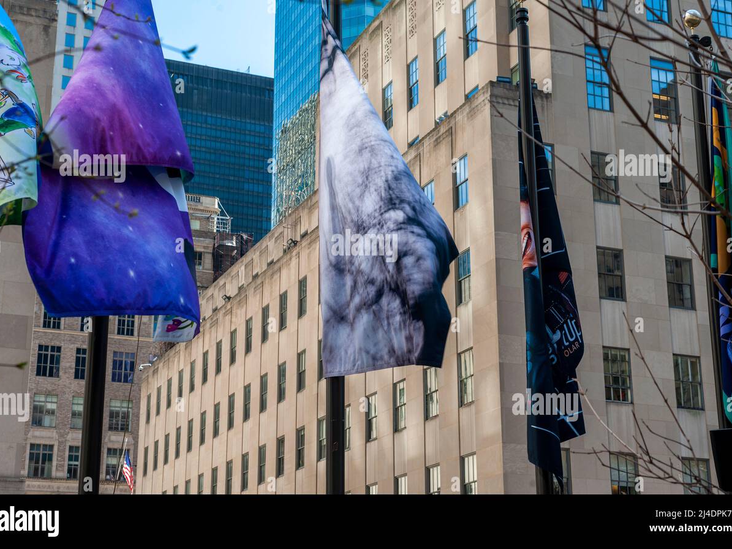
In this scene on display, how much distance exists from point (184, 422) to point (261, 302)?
46.1ft

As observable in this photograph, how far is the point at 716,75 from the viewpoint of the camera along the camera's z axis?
699 cm

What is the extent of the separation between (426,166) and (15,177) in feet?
107

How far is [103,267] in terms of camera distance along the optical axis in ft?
42.2

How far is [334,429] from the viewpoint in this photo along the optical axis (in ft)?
38.2

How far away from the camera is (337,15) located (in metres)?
13.9

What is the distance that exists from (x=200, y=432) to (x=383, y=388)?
2498 cm

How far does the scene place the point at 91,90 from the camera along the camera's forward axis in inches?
517

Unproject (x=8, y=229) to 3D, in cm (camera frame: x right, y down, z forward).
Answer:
(-1113, -140, 3187)

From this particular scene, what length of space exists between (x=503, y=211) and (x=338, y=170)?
25.3 meters

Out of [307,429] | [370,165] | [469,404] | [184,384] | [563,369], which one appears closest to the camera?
[370,165]

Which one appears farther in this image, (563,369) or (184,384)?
(184,384)

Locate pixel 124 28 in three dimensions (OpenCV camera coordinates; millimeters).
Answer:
(-3190, -3242, 13503)

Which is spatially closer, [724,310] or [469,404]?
[724,310]

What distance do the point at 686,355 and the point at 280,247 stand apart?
2695 cm

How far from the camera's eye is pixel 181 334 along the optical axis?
14816 mm

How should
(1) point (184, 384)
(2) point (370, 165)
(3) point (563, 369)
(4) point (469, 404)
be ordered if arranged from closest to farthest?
1. (2) point (370, 165)
2. (3) point (563, 369)
3. (4) point (469, 404)
4. (1) point (184, 384)

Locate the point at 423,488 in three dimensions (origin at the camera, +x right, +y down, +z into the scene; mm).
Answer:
(2251, 8346, 40066)

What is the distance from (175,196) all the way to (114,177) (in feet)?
2.99

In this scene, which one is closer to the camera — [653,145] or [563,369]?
[563,369]

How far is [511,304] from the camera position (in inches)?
1462

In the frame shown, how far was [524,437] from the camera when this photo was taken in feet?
116
